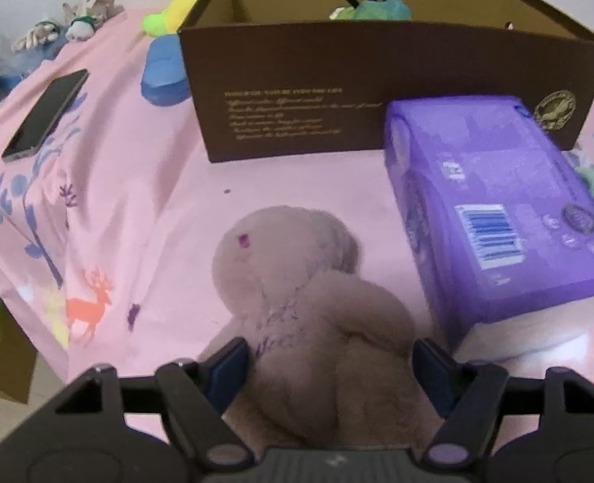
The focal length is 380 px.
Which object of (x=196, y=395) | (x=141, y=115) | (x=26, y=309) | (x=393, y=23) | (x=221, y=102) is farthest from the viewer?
(x=26, y=309)

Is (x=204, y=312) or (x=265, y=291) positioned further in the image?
(x=204, y=312)

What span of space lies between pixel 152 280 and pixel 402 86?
0.197m

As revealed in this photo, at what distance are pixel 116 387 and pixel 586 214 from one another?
8.22 inches

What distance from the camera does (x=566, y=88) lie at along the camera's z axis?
213 mm

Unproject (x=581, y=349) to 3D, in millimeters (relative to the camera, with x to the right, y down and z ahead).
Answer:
(157, 60, 159)

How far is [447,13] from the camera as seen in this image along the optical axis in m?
0.350

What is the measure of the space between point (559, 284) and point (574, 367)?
2.86 inches

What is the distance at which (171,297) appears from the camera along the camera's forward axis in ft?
0.690

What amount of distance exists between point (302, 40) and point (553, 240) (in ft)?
0.556

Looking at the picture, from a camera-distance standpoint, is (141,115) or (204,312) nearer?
(204,312)

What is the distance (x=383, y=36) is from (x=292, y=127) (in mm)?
90

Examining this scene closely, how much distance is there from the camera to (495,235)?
5.72 inches

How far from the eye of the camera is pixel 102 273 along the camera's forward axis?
0.937 ft

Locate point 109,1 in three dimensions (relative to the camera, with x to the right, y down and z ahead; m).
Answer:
(-0.384, -0.468, 0.562)

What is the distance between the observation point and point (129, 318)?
218 millimetres

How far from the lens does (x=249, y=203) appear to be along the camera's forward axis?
9.70 inches

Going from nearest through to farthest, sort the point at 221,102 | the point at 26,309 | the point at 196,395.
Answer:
the point at 196,395 → the point at 221,102 → the point at 26,309

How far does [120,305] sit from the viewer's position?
283 millimetres

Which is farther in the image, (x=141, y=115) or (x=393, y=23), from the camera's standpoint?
(x=141, y=115)

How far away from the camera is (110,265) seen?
286 millimetres

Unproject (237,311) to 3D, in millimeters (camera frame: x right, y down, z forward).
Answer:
(-25, 29, 153)

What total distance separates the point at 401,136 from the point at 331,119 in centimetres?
5.8
